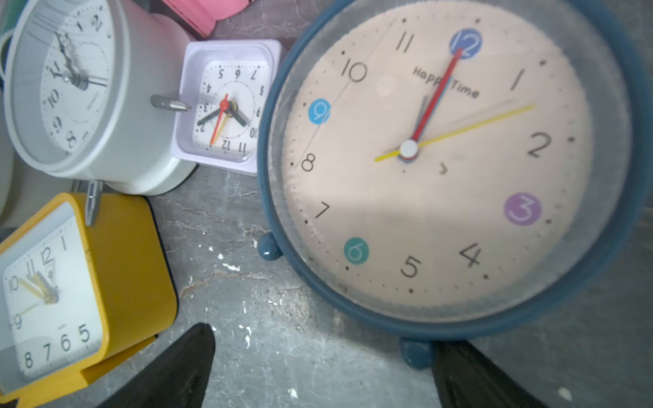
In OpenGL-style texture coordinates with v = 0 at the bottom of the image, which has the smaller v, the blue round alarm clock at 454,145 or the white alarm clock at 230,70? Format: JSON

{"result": "the blue round alarm clock"}

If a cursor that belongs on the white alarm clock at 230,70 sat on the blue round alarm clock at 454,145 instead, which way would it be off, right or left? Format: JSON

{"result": "right"}

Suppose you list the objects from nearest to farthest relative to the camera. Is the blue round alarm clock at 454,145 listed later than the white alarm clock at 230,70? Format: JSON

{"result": "no"}

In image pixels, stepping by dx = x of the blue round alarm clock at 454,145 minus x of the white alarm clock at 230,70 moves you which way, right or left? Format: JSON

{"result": "right"}

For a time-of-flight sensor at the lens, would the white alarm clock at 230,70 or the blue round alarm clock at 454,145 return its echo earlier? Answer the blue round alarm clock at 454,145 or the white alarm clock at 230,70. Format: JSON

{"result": "the blue round alarm clock"}

